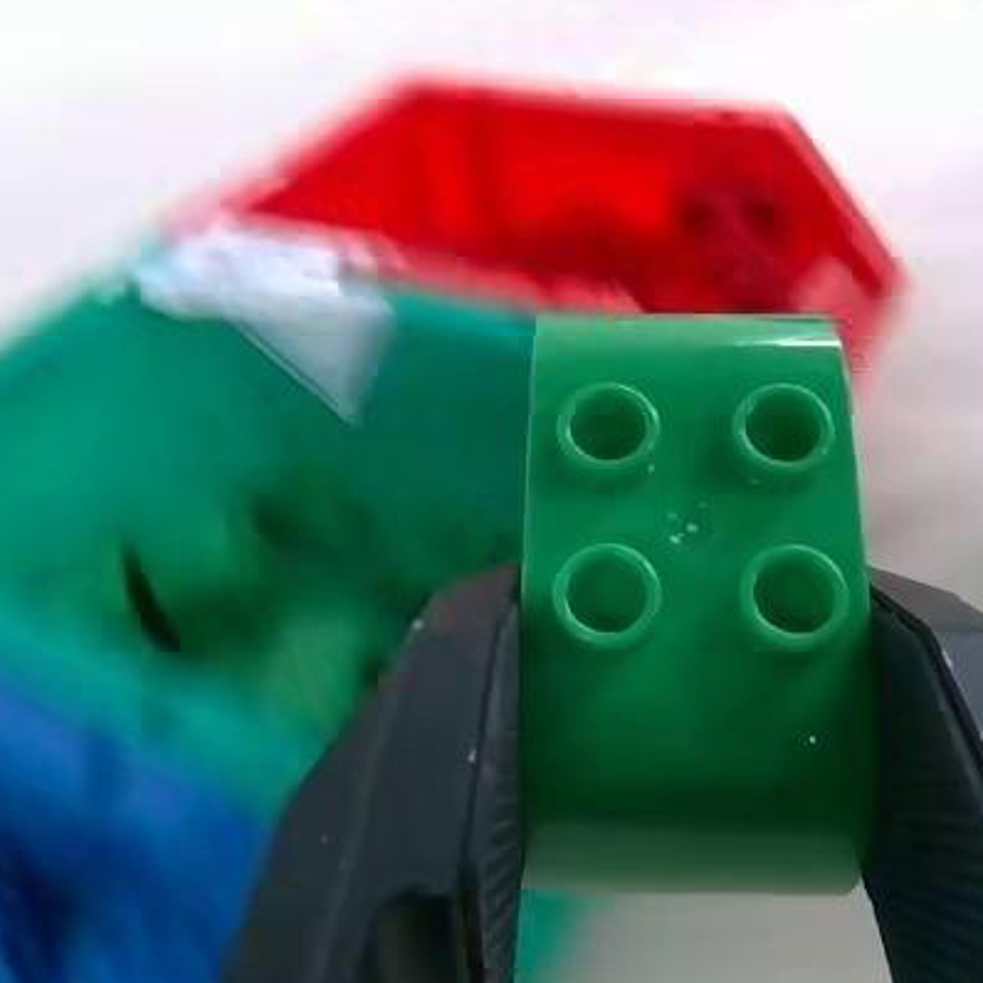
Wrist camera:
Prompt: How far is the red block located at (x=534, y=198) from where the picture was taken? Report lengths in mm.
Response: ~319 millimetres

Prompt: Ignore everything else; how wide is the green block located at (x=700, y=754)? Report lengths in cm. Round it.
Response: ~3 centimetres

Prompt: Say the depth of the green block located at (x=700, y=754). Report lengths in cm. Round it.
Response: ~8 centimetres

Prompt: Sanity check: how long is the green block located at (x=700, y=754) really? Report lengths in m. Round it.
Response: ~0.05 metres

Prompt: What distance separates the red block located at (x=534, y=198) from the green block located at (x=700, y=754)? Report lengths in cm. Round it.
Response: ~27 centimetres

